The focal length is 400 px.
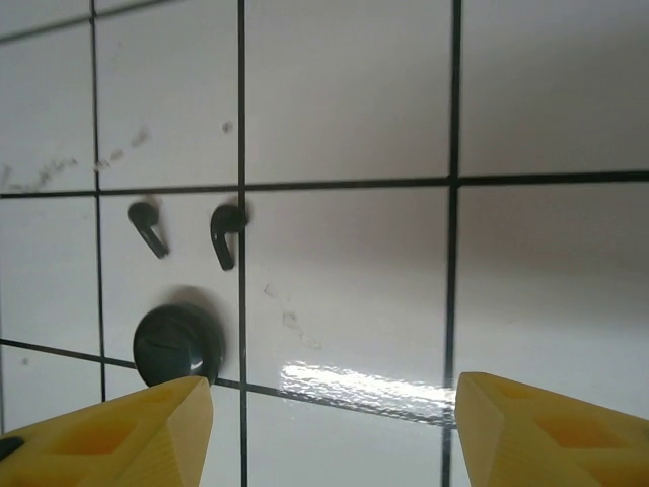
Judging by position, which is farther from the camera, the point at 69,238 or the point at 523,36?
the point at 69,238

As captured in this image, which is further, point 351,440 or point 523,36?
point 351,440

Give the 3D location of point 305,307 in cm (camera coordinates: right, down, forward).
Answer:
(-0.9, 2.8, 18.8)

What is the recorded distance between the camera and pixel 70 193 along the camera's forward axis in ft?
0.795

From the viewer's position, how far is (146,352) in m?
0.202

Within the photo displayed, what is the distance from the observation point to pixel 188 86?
0.206 m

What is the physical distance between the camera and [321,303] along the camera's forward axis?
0.605 feet

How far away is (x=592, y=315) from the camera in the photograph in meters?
0.145

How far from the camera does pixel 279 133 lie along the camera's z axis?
188 mm

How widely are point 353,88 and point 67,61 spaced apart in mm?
183

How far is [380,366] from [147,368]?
0.118m

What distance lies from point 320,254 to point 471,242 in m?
0.065

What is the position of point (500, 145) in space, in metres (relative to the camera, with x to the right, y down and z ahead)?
(0.068, -0.039, 0.153)

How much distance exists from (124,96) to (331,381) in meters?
0.190

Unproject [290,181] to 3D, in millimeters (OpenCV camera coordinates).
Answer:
(-16, -31, 187)

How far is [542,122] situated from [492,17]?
0.045 meters

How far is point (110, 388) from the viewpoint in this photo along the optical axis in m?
0.239

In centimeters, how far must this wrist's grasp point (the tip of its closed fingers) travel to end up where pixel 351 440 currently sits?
10.5

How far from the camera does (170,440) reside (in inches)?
2.83

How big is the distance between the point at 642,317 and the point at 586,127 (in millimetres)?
70

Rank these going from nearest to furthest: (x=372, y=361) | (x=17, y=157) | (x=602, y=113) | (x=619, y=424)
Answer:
(x=619, y=424) → (x=602, y=113) → (x=372, y=361) → (x=17, y=157)

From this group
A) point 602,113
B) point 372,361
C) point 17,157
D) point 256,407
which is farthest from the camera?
point 17,157

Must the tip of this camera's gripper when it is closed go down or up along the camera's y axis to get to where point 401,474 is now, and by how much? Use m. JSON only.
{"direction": "down", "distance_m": 0.065}

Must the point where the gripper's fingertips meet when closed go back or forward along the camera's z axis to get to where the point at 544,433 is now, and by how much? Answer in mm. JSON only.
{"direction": "back", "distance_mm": 29}

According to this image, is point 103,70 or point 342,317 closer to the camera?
point 342,317

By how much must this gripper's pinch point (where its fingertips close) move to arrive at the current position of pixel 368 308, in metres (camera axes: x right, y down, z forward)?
(0.017, -0.008, 0.083)

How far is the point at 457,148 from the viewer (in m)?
0.159
